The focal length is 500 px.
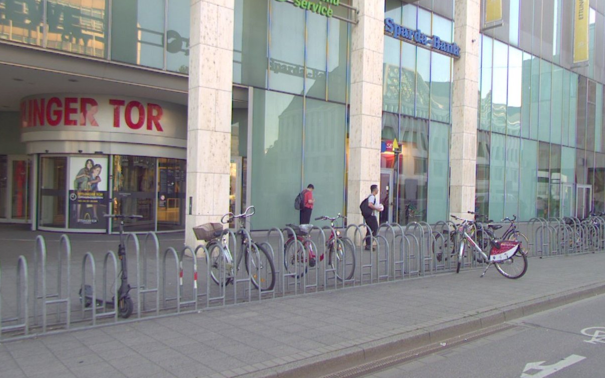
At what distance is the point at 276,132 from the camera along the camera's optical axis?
16237mm

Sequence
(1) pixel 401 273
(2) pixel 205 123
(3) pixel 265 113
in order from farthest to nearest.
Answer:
(3) pixel 265 113 → (2) pixel 205 123 → (1) pixel 401 273

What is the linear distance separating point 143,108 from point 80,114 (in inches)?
71.5

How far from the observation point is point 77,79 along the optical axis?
13480 millimetres

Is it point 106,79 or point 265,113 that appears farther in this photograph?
point 265,113

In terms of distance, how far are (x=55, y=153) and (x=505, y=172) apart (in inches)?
805

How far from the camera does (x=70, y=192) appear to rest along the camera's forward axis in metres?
15.5

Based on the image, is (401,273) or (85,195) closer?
(401,273)

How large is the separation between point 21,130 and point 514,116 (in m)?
22.4

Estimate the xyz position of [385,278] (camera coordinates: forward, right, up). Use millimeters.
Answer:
(8788, 1486, -1532)

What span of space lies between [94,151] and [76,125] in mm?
870

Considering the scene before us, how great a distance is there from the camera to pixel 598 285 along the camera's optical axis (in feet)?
26.2

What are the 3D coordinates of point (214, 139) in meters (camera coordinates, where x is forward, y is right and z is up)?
(11.14, -1.97, 1.06)

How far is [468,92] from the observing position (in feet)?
56.9

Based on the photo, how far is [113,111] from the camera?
49.8 feet

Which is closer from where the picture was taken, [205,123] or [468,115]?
[205,123]

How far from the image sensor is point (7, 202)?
19212mm

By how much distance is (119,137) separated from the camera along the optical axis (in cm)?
1528

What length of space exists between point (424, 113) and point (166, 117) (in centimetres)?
1081

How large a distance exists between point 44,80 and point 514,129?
857 inches

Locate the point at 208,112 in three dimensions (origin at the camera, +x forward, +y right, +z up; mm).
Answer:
(11036, -2077, 1630)

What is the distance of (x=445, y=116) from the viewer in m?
22.0

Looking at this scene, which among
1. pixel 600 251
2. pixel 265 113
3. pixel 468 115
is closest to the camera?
pixel 600 251
